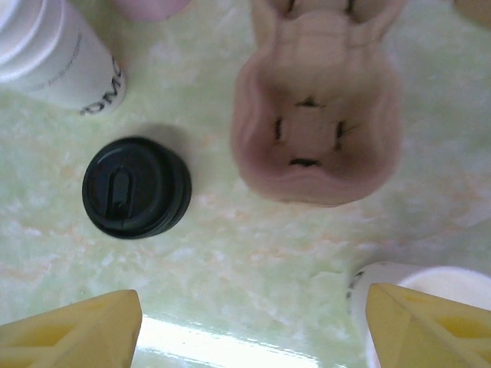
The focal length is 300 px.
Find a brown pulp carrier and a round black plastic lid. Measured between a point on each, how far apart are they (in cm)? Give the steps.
Brown pulp carrier: pixel (314, 138), depth ≈ 22.6 cm
Round black plastic lid: pixel (136, 187), depth ≈ 24.4 cm
Offset in the image plane ≈ 14.6 cm
Depth offset = 24.4 − 22.6 = 1.8 cm
Total distance = √(offset in the image plane² + depth offset²) = √(14.6² + 1.8²) = 14.7 cm
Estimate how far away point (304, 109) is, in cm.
22.8
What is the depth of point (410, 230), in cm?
26.4
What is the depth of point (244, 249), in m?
0.274
